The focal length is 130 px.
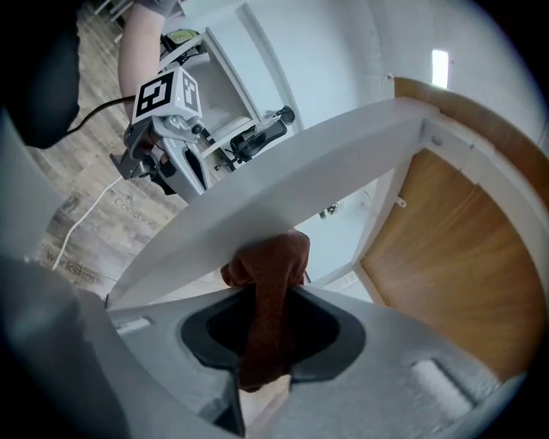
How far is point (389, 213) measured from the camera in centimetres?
24.8

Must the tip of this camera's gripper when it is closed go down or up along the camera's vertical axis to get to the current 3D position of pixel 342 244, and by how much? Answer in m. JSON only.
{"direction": "down", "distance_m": 0.748}

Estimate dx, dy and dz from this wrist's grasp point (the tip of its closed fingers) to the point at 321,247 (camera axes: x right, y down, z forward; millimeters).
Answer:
(1534, 863, 4080)

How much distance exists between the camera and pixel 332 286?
10.851 feet

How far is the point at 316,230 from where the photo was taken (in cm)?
447.9

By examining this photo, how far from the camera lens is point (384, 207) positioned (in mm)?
208

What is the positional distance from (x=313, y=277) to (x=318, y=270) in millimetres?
269

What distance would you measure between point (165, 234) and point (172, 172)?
0.08 meters

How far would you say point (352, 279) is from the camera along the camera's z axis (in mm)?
3178

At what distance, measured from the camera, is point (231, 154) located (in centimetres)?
190.4

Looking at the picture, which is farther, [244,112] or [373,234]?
[244,112]

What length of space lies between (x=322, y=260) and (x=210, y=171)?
153.64 inches

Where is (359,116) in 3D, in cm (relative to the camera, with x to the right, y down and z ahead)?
(6.6, -8.3, 7.5)

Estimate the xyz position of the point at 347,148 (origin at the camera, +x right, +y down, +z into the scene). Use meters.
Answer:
(0.043, -0.043, 0.065)

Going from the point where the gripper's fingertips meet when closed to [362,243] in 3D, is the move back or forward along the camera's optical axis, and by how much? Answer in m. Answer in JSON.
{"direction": "forward", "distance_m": 0.258}

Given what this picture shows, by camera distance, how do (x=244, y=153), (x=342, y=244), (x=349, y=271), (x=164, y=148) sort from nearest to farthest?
1. (x=164, y=148)
2. (x=349, y=271)
3. (x=244, y=153)
4. (x=342, y=244)

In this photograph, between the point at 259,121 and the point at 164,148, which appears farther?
the point at 259,121

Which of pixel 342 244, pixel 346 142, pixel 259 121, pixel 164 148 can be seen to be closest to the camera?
pixel 346 142

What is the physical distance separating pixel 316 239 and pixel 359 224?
1638mm

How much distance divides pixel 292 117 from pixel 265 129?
374 mm

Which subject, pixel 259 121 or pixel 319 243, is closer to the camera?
pixel 259 121

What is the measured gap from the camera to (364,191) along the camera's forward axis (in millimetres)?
3646

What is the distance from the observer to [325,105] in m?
1.71

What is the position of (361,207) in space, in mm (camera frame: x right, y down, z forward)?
(3176, -496, 4279)

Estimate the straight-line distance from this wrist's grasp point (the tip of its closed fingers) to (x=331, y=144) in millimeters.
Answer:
114

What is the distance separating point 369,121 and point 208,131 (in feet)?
7.57

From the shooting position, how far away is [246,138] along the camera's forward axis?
1442 mm
